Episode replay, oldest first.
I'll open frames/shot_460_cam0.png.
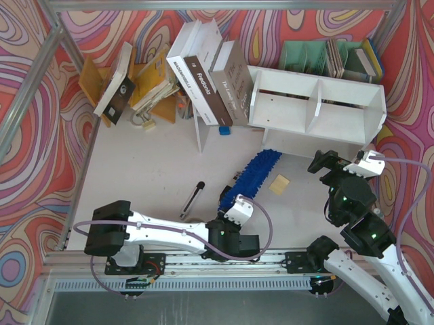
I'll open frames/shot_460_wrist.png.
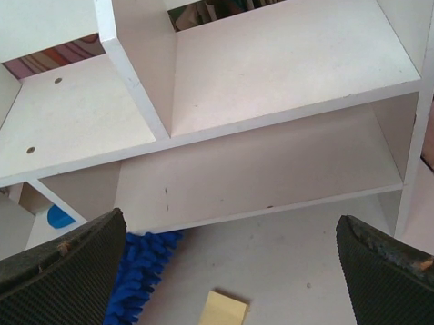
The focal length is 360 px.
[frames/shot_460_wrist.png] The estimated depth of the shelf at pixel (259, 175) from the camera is 39.0 cm.
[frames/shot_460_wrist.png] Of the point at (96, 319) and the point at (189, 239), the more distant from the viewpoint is the point at (189, 239).
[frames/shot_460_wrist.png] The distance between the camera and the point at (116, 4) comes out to 22.4 cm.
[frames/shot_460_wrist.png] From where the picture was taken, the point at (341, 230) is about 14.2 cm away.
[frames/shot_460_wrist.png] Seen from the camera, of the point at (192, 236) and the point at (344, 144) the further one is the point at (192, 236).
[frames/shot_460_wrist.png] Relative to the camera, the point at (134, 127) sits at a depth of 29.9 cm.
